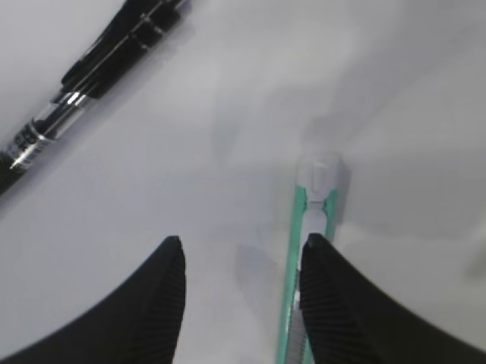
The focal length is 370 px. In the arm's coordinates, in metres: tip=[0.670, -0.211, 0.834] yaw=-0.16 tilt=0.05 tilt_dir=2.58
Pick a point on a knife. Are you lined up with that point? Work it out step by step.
Knife: pixel (313, 199)
Going straight down, the gripper lands at: (243, 199)
Gap right in the picture ~ 0.026 m
Gap up in the picture ~ 0.006 m
Picture right, in the arm's axes = (cos(yaw), sin(yaw)) = (cos(-0.16), sin(-0.16)) = (0.987, -0.159)
Picture up, in the arm's axes = (-sin(yaw), cos(yaw)) = (0.159, 0.987)
Move = gap right * picture right + gap up * picture up = 0.026 * (0.987, -0.159) + 0.006 * (0.159, 0.987) = (0.027, 0.002) m
Target = tip + move = (0.670, -0.211) + (0.027, 0.002) = (0.697, -0.209) m
Length of the move = sqrt(0.027**2 + 0.002**2) = 0.027 m
Lined up (within 0.02 m)? 0.027 >= 0.02, so no
